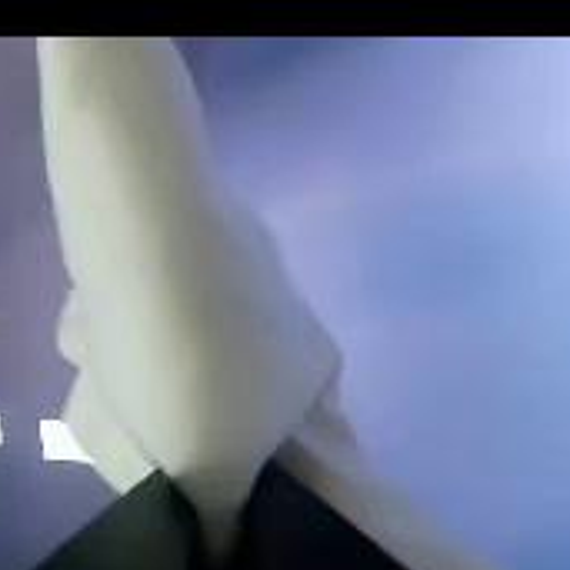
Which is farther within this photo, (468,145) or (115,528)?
(468,145)

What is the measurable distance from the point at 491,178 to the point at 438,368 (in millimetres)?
66

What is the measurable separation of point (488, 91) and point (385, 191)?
0.047 meters

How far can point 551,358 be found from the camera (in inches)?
9.81

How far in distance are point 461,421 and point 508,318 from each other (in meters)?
0.040

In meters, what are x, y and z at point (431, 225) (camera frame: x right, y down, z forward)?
(0.050, -0.020, 0.271)

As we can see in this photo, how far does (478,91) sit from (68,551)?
0.669ft

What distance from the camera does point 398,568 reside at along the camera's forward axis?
0.347 feet

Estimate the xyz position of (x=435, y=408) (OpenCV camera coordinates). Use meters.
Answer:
(0.053, 0.044, 0.275)

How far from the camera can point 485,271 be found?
0.261 m

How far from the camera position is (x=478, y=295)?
0.263 meters

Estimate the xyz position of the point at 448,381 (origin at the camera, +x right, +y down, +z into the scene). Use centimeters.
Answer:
(5.6, 3.4, 27.1)

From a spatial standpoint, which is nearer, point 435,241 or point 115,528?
point 115,528

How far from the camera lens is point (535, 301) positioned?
25.1 centimetres

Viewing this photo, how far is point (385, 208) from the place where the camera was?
0.923 feet

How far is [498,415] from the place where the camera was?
260 mm

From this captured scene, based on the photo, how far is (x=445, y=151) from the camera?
0.875 feet

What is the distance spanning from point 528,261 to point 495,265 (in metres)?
0.011

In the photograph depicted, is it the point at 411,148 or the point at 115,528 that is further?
the point at 411,148

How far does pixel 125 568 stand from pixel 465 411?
7.37 inches

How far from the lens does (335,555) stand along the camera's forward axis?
108 millimetres
